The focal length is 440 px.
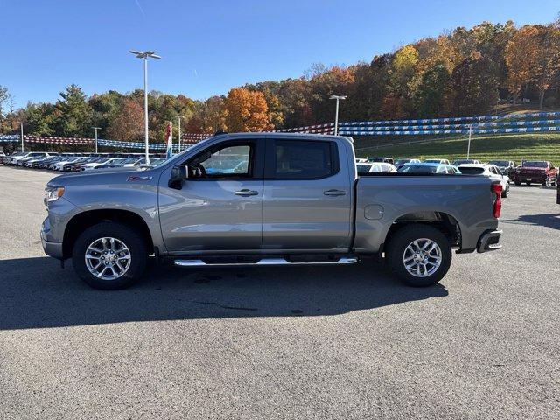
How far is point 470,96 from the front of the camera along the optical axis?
249 feet

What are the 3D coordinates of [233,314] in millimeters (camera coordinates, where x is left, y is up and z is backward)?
(500, -1116, -4660)

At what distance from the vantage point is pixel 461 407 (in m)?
3.02

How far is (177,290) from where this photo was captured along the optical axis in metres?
5.41

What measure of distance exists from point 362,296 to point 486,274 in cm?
228

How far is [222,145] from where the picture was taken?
5523 mm

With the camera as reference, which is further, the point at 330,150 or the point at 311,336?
the point at 330,150

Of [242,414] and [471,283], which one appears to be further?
[471,283]

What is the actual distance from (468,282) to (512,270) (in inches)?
43.2

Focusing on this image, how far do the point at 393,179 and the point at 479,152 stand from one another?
56.0 metres

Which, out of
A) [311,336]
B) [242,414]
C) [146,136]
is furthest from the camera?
[146,136]

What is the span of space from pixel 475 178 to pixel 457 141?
62804 millimetres

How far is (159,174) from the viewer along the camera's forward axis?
209 inches

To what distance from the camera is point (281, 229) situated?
17.7 feet

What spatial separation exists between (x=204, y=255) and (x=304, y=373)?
2403mm

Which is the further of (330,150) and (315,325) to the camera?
(330,150)

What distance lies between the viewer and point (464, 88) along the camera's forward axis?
250 feet

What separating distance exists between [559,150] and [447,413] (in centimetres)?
5611

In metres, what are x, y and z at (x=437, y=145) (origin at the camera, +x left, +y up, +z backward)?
(-22.96, 9.35, -63.44)

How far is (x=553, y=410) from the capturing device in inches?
117

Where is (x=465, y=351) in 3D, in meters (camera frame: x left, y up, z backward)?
(-1.64, -1.25, -3.87)

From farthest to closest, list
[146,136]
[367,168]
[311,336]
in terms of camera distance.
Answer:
[146,136]
[367,168]
[311,336]

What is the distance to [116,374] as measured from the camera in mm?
3416
